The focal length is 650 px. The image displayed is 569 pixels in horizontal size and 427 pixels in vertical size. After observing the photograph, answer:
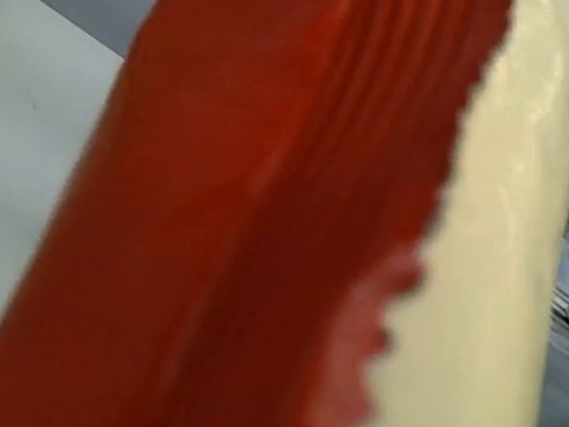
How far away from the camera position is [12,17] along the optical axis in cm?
76.0

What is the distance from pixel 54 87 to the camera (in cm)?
71.6

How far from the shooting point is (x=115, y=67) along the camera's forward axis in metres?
0.805

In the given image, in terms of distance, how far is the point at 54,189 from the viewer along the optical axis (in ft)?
2.017

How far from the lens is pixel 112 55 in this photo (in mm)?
819

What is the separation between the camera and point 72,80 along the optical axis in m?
0.741

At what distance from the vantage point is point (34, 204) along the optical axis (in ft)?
1.935
